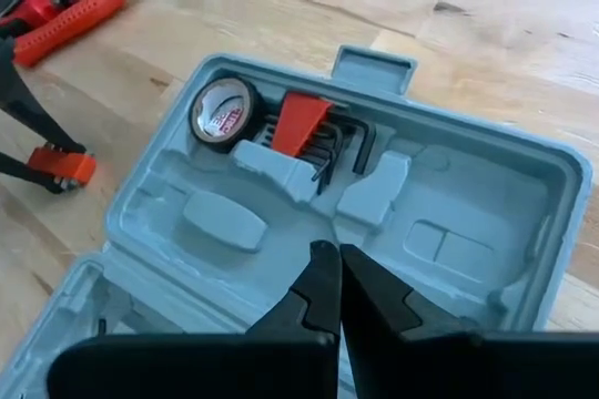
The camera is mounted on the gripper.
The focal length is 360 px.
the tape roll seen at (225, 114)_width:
42 mm
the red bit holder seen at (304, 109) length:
34 mm
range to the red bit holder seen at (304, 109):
190 mm
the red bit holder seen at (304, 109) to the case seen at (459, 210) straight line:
92 mm
